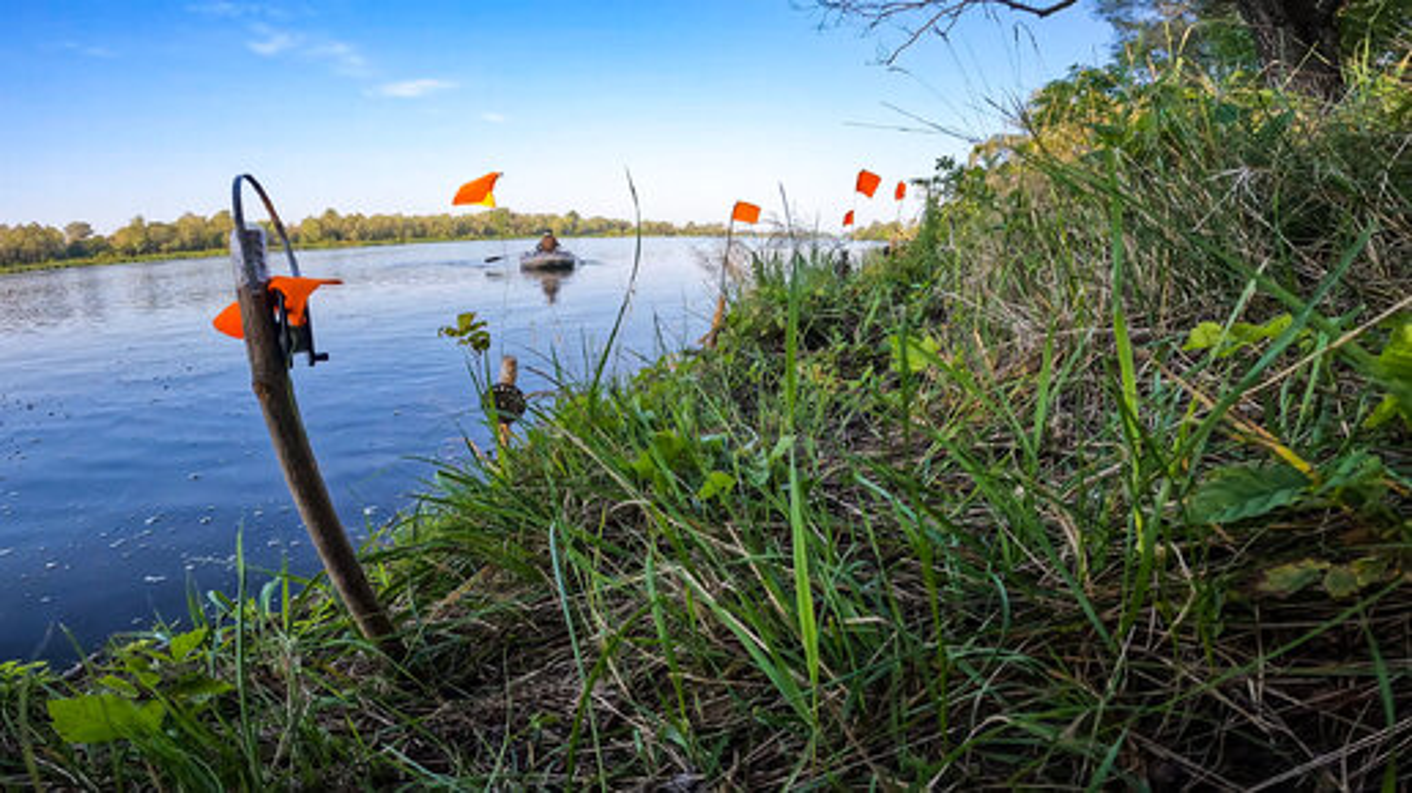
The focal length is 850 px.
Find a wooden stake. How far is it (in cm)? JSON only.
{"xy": [296, 441], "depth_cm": 81.9}
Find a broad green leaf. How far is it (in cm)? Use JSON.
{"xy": [1246, 493], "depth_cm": 61.0}
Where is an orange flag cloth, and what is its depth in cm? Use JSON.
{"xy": [291, 304], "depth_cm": 78.9}
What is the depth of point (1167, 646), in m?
0.64
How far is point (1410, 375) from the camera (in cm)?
58.6
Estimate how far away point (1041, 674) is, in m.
0.65
